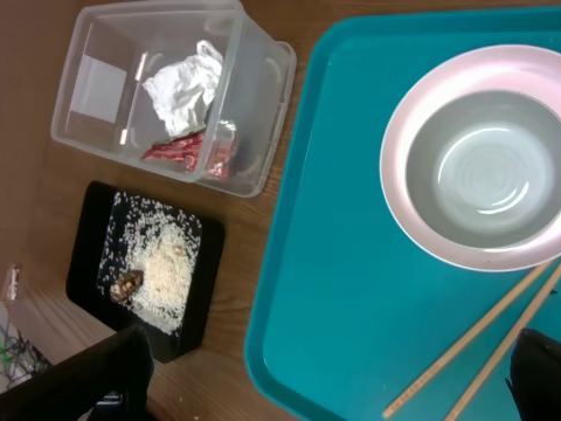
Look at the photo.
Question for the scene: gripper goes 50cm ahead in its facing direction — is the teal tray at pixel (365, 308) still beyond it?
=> No
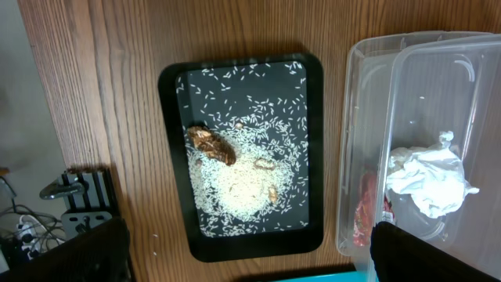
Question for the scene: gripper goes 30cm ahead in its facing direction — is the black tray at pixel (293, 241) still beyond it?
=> No
